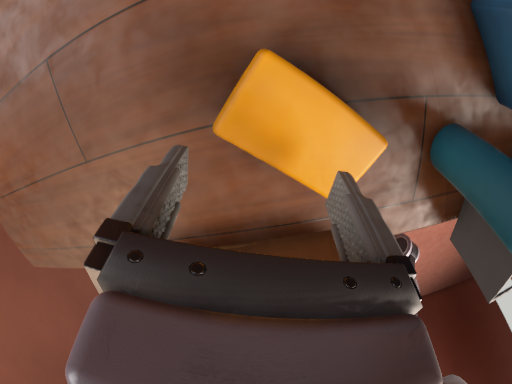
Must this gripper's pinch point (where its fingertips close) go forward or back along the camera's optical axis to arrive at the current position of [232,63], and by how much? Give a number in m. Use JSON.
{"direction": "forward", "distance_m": 0.025}

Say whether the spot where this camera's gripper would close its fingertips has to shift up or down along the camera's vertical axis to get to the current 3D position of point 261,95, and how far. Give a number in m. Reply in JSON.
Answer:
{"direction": "up", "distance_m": 0.052}

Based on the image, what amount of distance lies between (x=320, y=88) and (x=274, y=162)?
0.062 meters

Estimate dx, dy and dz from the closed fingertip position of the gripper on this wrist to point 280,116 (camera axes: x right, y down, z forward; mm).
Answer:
(13, -40, 2)

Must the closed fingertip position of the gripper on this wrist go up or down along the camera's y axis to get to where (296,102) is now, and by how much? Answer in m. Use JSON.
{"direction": "up", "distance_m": 0.049}

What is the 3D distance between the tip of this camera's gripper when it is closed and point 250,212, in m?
0.117

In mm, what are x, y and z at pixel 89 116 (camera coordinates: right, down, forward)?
(-172, -78, 200)

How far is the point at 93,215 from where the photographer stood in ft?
0.901

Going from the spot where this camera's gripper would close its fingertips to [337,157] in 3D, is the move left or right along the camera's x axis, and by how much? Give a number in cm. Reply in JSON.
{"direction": "right", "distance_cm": 5.7}

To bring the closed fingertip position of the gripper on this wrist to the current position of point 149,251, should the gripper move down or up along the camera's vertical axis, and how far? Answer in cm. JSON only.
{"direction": "down", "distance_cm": 2.6}

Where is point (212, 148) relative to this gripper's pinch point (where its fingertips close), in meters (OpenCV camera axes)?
(-0.045, -0.031, 0.069)

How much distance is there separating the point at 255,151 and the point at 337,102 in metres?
0.067

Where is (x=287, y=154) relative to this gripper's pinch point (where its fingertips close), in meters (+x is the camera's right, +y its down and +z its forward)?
(0.019, -0.017, 0.018)

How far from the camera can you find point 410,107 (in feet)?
0.629

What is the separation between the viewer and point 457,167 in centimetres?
17.0

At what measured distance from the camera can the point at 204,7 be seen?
5.92 inches

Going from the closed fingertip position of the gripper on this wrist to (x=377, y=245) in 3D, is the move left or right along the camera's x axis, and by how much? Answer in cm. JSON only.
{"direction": "right", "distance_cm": 4.9}

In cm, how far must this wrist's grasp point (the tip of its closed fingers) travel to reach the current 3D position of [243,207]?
11.3

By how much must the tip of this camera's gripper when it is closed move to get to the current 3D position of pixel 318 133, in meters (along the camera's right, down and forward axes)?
(0.040, -0.031, 0.008)

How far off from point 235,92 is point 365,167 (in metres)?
0.112
